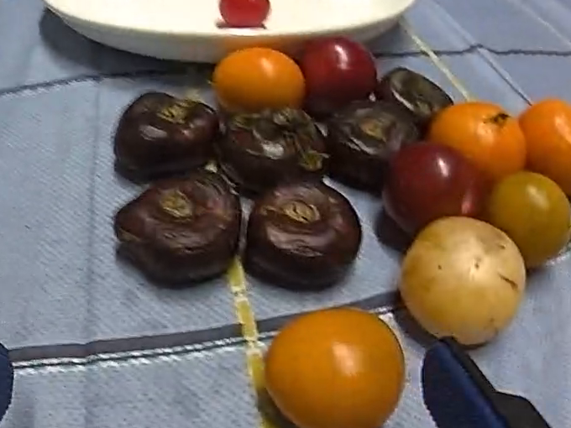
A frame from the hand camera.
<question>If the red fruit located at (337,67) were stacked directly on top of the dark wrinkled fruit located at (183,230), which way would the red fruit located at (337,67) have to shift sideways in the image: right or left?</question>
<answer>Left.</answer>
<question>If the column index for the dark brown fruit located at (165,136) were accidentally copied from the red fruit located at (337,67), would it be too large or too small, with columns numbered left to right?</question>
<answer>Too large.</answer>
